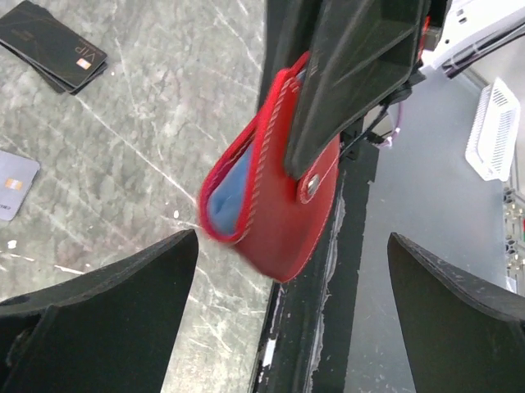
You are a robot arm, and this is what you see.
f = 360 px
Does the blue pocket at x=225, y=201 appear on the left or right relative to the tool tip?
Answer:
left
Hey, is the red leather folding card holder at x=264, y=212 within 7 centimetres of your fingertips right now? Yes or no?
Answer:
Yes.
